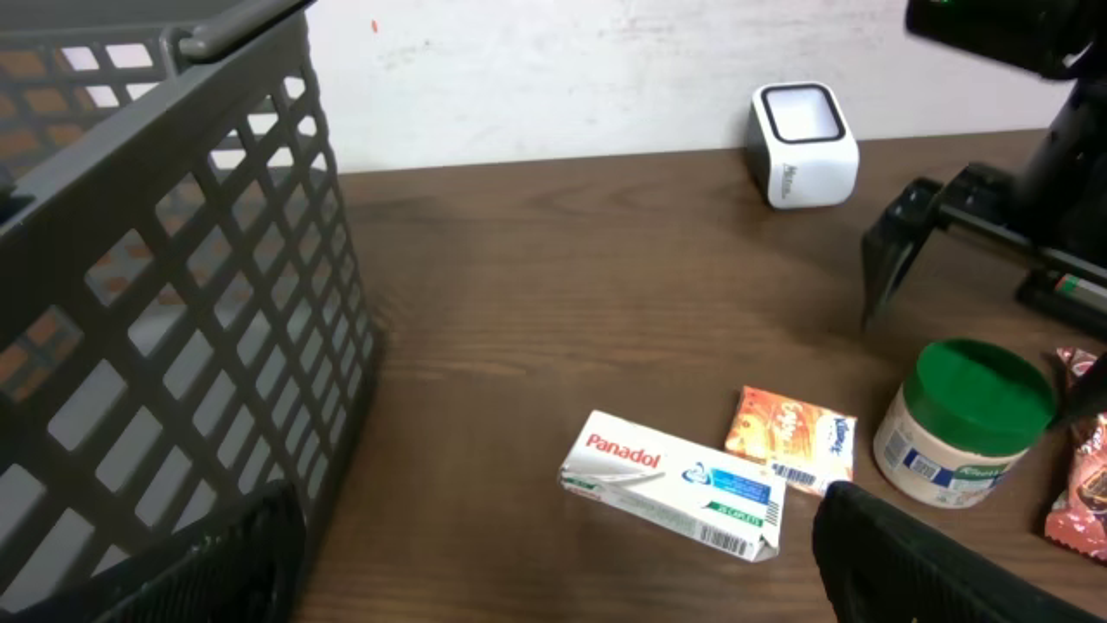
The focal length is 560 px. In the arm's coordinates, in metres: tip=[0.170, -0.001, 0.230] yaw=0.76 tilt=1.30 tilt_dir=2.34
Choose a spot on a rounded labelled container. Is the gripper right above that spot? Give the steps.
Rounded labelled container: at (971, 412)
Spot straight below the gripper: below the picture
Offset right in the picture ≈ 0.209 m
Offset up in the picture ≈ 0.135 m
Picture right, in the arm's axes = (cos(yaw), sin(yaw)) = (cos(0.76), sin(0.76)) = (0.725, 0.689)
Picture up, in the arm's axes = (-sin(yaw), cos(yaw)) = (-0.689, 0.725)
Move = offset right × picture right + offset up × picture up = 0.209 × (0.725, 0.689) + 0.135 × (-0.689, 0.725) = (0.059, 0.242) m
Goal = tip + move = (0.170, -0.001) + (0.059, 0.242) = (0.229, 0.241) m
Distance to move = √(0.059² + 0.242²) = 0.249 m
Lined up (within 0.02 m)? 0.249 ≥ 0.02, so no
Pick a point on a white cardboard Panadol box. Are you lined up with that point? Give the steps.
White cardboard Panadol box: at (689, 487)
Spot straight below the gripper: below the picture
Offset right in the picture ≈ 0.067 m
Offset up in the picture ≈ 0.130 m
Picture right, in the arm's axes = (cos(yaw), sin(yaw)) = (cos(0.76), sin(0.76)) = (0.725, 0.689)
Picture up, in the arm's axes = (-sin(yaw), cos(yaw)) = (-0.689, 0.725)
Move = offset right × picture right + offset up × picture up = 0.067 × (0.725, 0.689) + 0.130 × (-0.689, 0.725) = (-0.041, 0.140) m
Goal = tip + move = (0.170, -0.001) + (-0.041, 0.140) = (0.129, 0.139) m
Distance to move = √((-0.041)² + 0.140²) = 0.146 m
Lined up (within 0.02 m)? 0.146 ≥ 0.02, so no
